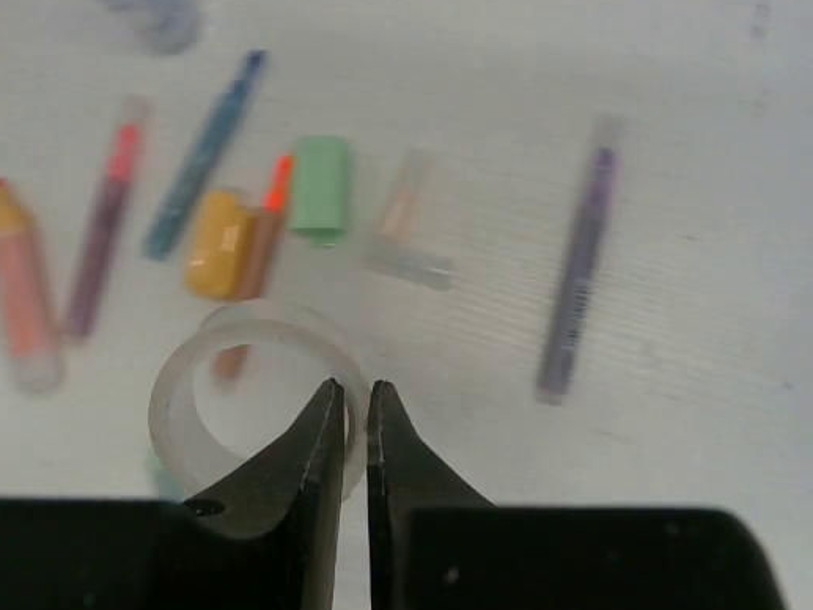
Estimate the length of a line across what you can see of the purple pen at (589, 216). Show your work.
Physical span ≈ 12.1 cm
Edges: (548, 401), (612, 117)
Apparent span = sqrt((612 - 548)^2 + (401 - 117)^2) = 291 px
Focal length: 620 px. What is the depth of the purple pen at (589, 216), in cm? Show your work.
Distance = focal length * physical span / apparent span = 620 * 12.1 / 291 = 25.8 cm
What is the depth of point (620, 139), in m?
0.254
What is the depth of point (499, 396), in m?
0.256
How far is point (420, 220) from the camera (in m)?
0.265
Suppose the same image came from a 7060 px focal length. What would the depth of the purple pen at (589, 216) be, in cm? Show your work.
Distance = focal length * physical span / apparent span = 7060 * 12.1 / 291 = 293.6 cm
